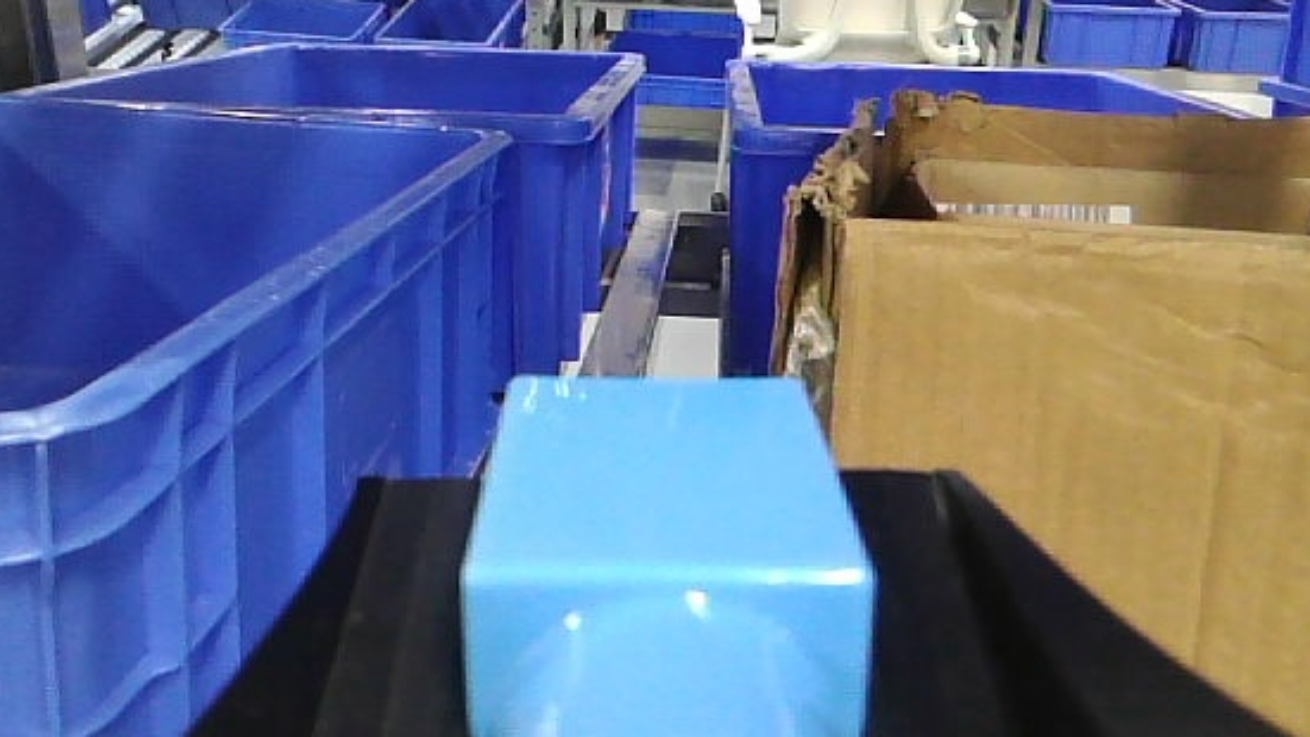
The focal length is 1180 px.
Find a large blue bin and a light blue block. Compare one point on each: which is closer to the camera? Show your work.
Large blue bin: at (158, 355), depth: about 26.6 cm
Light blue block: at (659, 498), depth: about 9.1 cm
Compare the depths: 9.1 < 26.6
Closer to the camera: light blue block
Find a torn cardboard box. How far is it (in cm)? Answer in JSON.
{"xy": [1130, 355], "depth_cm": 32.3}
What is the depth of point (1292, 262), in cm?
31.2
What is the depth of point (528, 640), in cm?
8.4
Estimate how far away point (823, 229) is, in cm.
34.6
